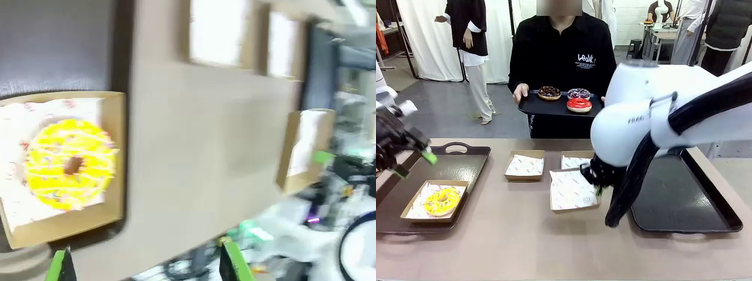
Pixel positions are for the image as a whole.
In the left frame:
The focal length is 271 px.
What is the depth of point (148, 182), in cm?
37.0
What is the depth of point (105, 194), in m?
0.303
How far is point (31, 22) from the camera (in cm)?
21.7
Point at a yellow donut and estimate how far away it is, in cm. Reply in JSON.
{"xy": [71, 163], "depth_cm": 25.5}
